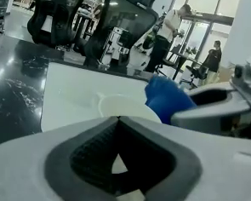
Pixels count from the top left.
[request] What's the range from the camera to the mug near (167, 99)? Give it in inches. Digits only.
[reply] 6.9
[request] Find the distance between the spot at pixel (66, 111) and the camera. Give it in inches. Digits only.
[reply] 9.1
[request] How much extra distance from the camera does the spot at pixel (189, 35) have compared with the spot at pixel (80, 119)? Give it in inches. Digits only.
[reply] 175.2
[request] What distance is the spot at pixel (59, 2) from the camera at? Give it in inches. Digits only.
[reply] 31.7
